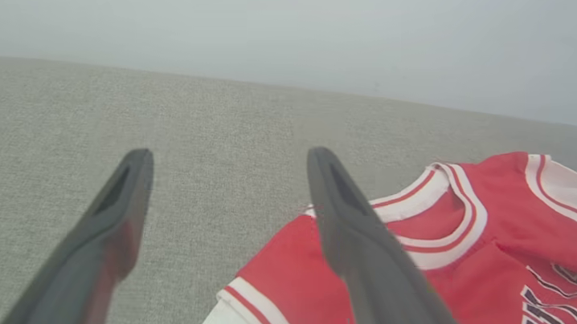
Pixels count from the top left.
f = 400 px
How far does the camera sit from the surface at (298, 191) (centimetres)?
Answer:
The surface at (298, 191) sits about 31.3 cm away.
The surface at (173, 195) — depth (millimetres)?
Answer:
Around 281 mm.
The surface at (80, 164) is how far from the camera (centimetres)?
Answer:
28.7 cm.
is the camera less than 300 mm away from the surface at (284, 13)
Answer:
No
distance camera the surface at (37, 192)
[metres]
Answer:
I'd say 0.258 m.
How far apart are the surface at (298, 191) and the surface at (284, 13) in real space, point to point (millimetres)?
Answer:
Straight line: 368 mm.
